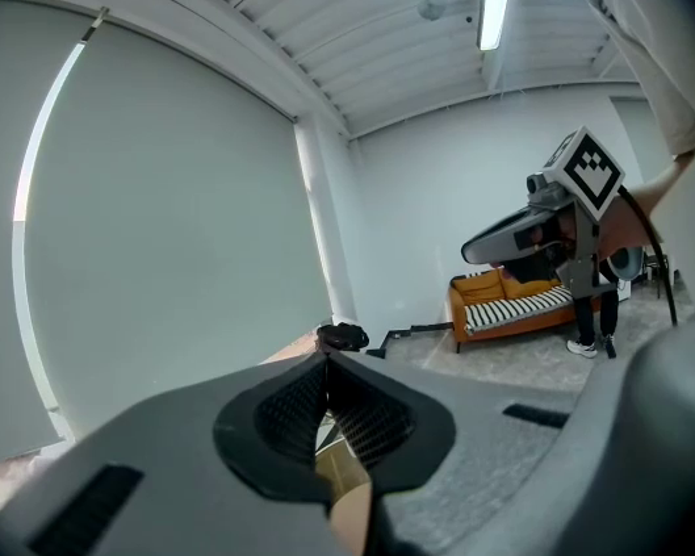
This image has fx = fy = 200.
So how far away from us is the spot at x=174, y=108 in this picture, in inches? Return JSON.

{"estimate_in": 21.2}

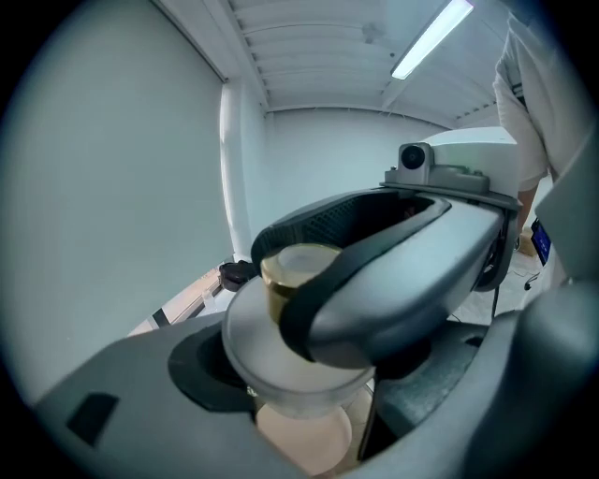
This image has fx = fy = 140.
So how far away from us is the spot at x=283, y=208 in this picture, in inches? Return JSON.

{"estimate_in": 90.1}

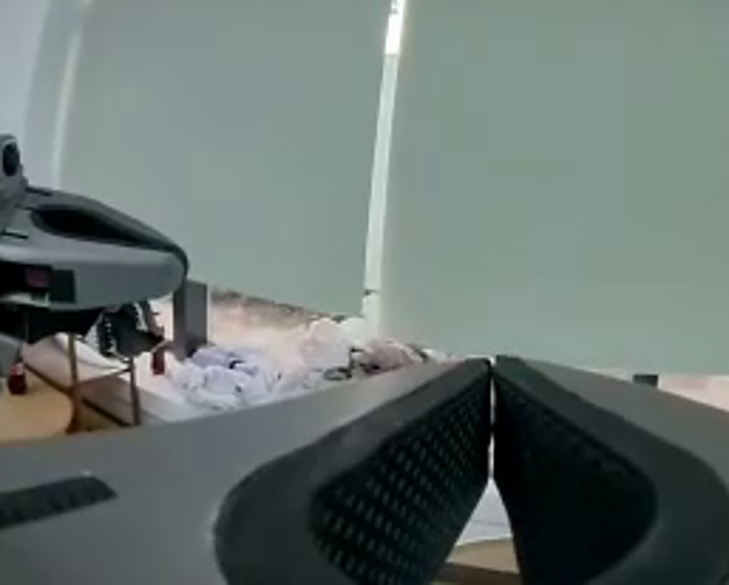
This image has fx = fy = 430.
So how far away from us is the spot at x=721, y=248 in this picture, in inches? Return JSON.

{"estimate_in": 36.6}

